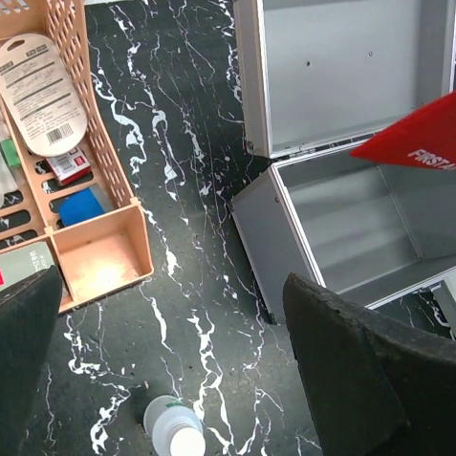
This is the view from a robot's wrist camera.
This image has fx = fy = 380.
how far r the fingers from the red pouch 0.284 m
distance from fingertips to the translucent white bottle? 0.216 m
